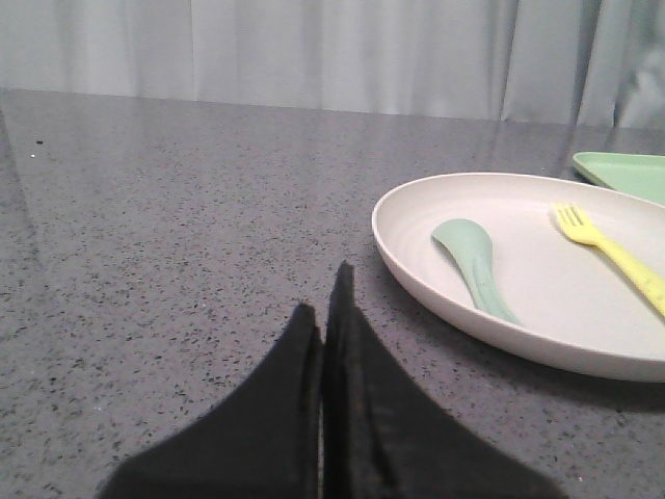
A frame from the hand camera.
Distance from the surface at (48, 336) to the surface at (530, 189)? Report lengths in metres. about 0.345 metres
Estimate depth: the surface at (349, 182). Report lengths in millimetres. about 465 millimetres
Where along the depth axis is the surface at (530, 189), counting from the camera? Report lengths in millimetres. about 408 millimetres
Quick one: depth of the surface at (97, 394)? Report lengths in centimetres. about 21.1 centimetres
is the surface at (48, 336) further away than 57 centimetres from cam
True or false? false
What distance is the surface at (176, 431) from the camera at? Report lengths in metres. about 0.195 metres
